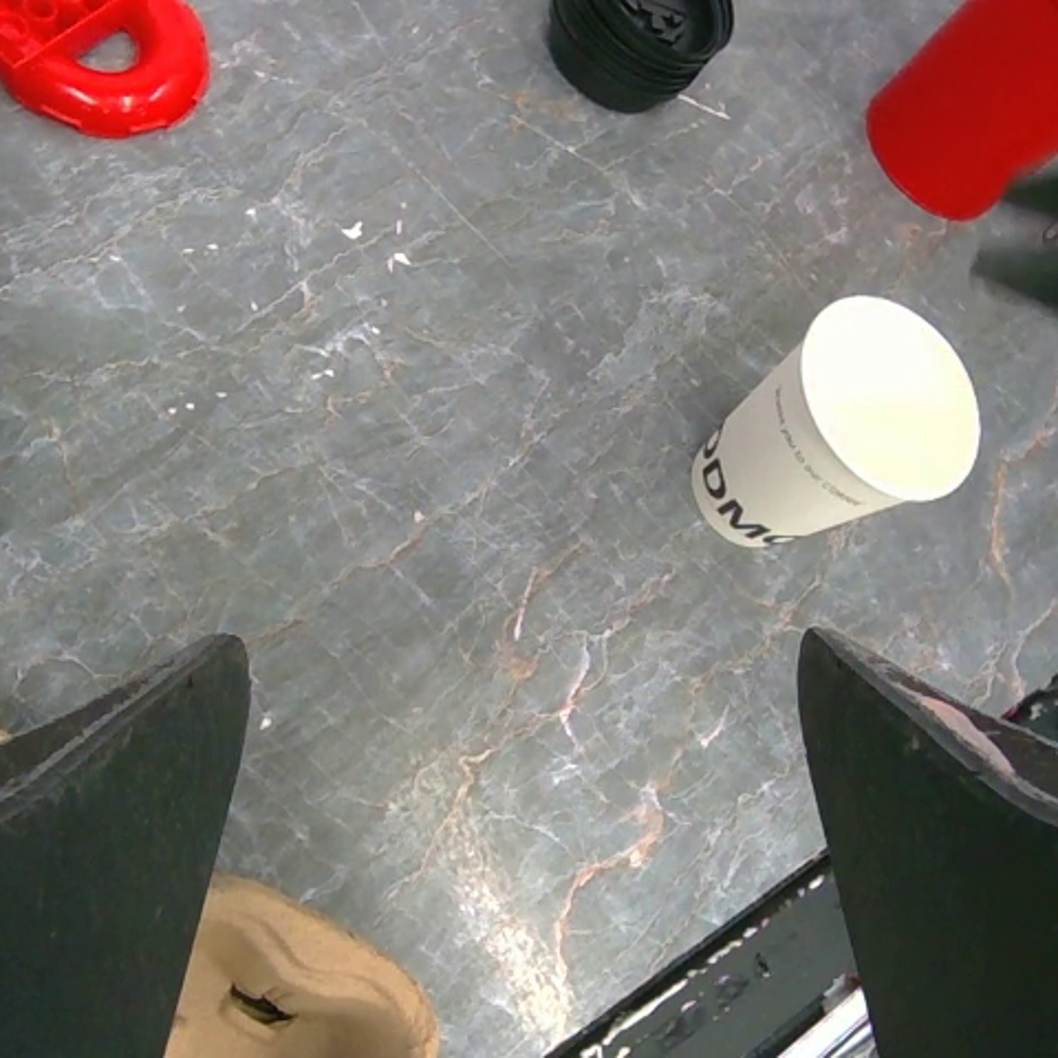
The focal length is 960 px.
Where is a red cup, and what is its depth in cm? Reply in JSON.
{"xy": [1026, 71], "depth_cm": 51.5}
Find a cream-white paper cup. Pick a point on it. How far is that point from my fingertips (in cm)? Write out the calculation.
Where the fingertips would meet: pixel (518, 651), depth: about 14.9 cm
Cream-white paper cup: pixel (849, 439), depth: about 36.5 cm
Ahead = object depth - fingertip depth = 36.5 - 14.9 = 21.6 cm
Right of the fingertips: about 12.4 cm
Down from the fingertips: about -5.4 cm
Distance = sqrt(ahead^2 + right^2 + down^2) = sqrt(21.6^2 + 12.4^2 + (-5.4)^2) = 25.5 cm
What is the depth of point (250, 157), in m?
0.436
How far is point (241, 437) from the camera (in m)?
0.393
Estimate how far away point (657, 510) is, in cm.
45.7
